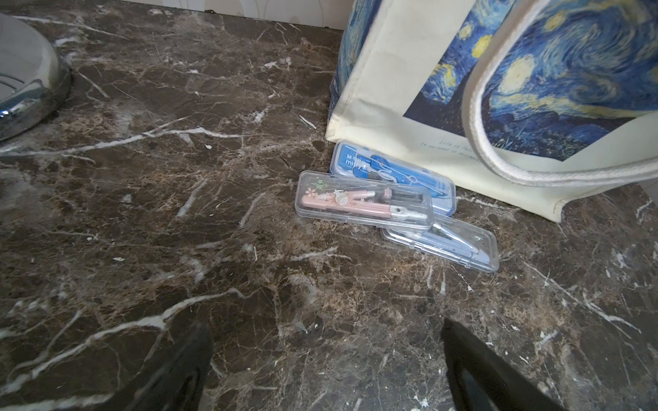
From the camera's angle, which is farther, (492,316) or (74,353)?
(492,316)

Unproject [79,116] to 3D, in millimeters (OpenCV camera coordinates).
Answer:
(-235, -79, 219)

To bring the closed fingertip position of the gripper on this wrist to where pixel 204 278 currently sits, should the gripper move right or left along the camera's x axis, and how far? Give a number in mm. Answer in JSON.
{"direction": "left", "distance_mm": 102}

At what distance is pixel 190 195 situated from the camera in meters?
0.22

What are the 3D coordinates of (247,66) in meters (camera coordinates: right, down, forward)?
(-0.103, -0.169, 0.302)

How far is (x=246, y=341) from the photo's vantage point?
18.1 cm

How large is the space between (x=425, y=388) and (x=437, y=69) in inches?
10.10

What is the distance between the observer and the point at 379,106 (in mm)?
232

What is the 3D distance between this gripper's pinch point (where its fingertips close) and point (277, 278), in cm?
11.9

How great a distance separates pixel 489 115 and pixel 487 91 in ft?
0.09

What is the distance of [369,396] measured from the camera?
18.7 centimetres

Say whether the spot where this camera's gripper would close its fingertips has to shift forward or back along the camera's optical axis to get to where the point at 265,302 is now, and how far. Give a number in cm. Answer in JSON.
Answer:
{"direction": "forward", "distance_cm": 10.0}

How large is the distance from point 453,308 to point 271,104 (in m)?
0.30

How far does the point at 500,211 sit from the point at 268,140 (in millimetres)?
317

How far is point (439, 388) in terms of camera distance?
7.98 inches

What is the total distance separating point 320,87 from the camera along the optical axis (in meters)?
0.32

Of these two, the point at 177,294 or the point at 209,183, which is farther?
the point at 209,183

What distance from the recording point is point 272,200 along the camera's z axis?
23.5cm

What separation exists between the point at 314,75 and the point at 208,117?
15.8cm

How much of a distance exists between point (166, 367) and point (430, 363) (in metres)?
0.22

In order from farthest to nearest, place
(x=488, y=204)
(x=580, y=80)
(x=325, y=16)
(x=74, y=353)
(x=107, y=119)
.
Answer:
(x=325, y=16) > (x=488, y=204) > (x=107, y=119) > (x=580, y=80) > (x=74, y=353)

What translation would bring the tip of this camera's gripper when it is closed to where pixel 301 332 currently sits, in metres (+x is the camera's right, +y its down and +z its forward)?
(-0.021, 0.049, 0.098)

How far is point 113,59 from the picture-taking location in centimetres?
25.4

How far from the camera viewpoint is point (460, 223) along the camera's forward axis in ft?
0.87

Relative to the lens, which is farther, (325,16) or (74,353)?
(325,16)

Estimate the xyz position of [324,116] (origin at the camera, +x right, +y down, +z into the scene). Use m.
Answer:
(-0.003, -0.108, 0.302)

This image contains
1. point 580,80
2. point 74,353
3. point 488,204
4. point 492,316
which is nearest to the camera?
point 74,353
